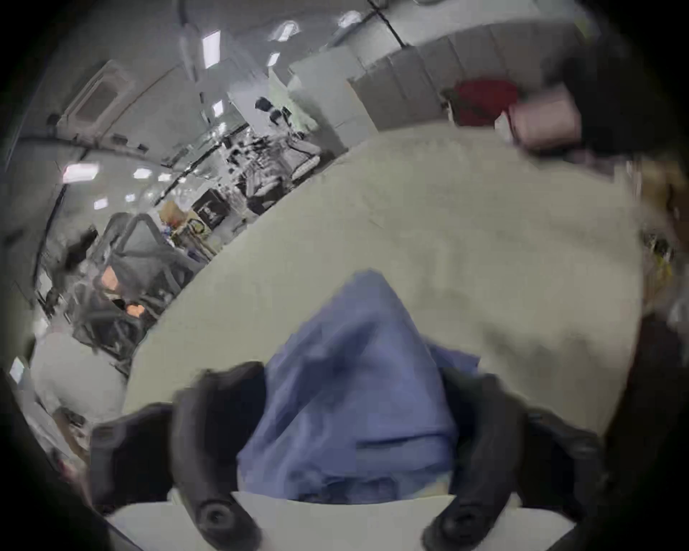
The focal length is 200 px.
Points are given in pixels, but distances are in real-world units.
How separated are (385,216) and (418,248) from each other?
0.114 metres

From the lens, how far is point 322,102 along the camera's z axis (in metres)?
2.171

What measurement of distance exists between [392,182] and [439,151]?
0.180 m

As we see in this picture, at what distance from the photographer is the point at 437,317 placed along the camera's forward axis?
0.181m

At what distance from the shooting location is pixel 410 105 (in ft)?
2.172

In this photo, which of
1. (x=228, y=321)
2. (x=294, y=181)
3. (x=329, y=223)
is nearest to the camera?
(x=228, y=321)

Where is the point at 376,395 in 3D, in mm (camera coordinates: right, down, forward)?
(12, 46, 70)

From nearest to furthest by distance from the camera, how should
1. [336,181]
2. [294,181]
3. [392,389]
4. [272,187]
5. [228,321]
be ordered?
[392,389], [228,321], [336,181], [294,181], [272,187]

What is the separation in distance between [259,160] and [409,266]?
3693 mm

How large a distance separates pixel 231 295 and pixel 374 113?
109.4cm

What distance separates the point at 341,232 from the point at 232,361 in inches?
11.55

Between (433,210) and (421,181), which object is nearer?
(433,210)

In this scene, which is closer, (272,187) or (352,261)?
(352,261)

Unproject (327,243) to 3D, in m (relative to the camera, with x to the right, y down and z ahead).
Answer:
(-0.033, -0.061, 0.375)

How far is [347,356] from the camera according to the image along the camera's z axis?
0.277ft

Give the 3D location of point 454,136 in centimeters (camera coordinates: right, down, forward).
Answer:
(33.4, -42.8, 47.1)

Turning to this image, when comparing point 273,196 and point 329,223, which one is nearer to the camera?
point 329,223

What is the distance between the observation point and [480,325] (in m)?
0.153

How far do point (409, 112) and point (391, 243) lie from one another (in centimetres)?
84.0

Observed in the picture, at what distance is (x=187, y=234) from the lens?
1.075 m

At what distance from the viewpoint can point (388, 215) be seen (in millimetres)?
341

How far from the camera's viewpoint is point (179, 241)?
3.415ft

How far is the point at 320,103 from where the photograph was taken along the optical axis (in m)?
2.168
